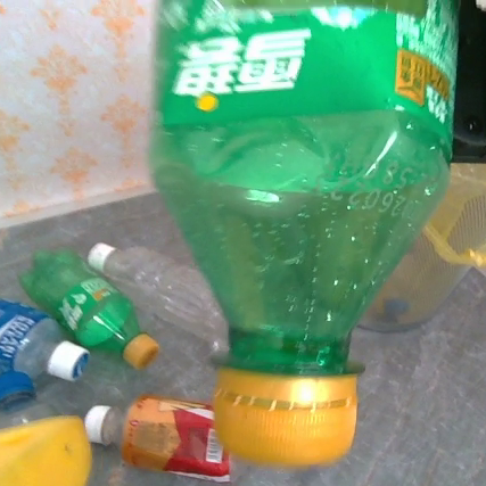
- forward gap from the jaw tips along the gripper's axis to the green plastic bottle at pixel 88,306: 28.7 cm
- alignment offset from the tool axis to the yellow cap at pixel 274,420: Left by 0.5 cm, up by 1.4 cm
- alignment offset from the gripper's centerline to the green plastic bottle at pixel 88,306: Left by 19.8 cm, down by 13.5 cm
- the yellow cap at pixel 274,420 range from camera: 8.0 cm
